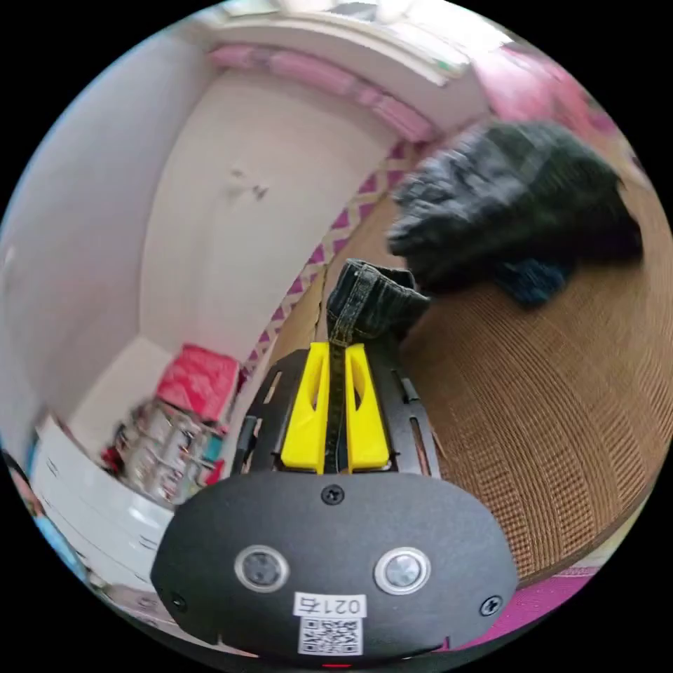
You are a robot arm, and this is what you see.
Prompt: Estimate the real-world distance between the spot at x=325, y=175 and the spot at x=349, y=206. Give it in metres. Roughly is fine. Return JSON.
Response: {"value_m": 0.3}

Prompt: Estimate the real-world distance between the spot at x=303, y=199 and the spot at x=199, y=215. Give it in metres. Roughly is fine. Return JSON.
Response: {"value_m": 1.0}

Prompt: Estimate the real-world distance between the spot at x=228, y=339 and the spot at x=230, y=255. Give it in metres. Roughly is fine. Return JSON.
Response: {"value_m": 1.0}

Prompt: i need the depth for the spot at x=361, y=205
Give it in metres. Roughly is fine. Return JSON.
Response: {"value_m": 1.3}

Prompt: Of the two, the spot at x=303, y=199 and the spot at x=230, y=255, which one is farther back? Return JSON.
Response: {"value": "spot at x=230, y=255"}

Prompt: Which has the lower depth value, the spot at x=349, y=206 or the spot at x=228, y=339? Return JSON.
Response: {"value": "spot at x=349, y=206"}

